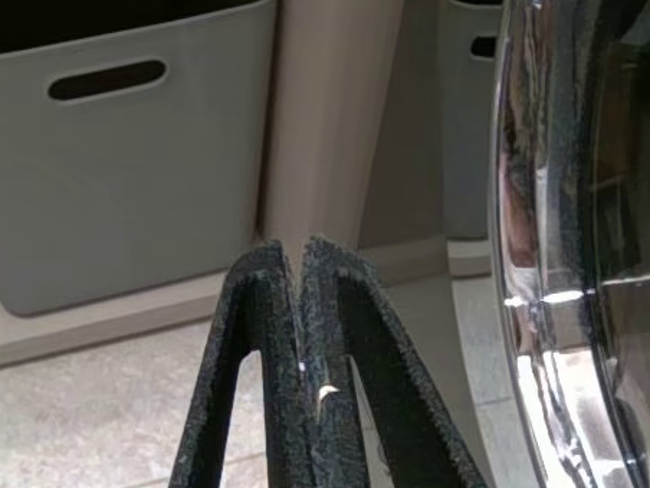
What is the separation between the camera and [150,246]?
0.750 meters

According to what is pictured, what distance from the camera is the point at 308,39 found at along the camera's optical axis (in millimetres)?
600

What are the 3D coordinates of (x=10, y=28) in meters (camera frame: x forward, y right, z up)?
(0.767, -0.263, 0.180)

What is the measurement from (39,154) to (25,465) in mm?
270

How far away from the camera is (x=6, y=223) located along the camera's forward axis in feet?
2.200

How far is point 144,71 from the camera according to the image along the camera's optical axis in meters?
0.612

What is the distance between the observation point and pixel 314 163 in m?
0.652

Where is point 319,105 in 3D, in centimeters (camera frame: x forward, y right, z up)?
(61.1, -0.5, 8.8)

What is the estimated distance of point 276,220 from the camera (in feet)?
2.515

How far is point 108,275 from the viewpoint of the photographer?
0.760 metres

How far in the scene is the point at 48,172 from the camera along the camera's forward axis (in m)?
0.641

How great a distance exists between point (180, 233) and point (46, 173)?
139 mm

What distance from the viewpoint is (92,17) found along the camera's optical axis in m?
0.794

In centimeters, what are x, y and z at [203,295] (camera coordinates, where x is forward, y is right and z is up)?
(80.5, -10.7, -4.5)
